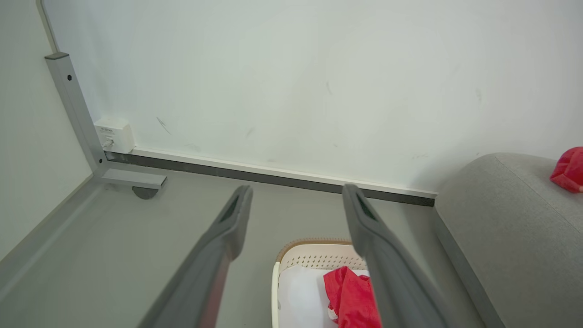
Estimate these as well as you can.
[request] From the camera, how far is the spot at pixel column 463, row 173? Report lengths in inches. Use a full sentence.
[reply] Seen from the camera, the spot at pixel column 463, row 173 lies at a depth of 24.7 inches.
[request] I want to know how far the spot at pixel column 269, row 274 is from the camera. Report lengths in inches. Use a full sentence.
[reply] Measured from the camera, the spot at pixel column 269, row 274 is 22.0 inches away.
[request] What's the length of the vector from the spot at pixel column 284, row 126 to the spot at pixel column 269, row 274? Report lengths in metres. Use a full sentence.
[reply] The Euclidean distance from the spot at pixel column 284, row 126 to the spot at pixel column 269, row 274 measures 0.422 metres.
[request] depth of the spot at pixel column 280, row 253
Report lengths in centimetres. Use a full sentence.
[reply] The spot at pixel column 280, row 253 has a depth from the camera of 42.9 centimetres.
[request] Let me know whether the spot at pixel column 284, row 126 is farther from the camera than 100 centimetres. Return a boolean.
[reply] false
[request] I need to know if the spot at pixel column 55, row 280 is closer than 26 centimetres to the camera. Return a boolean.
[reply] false
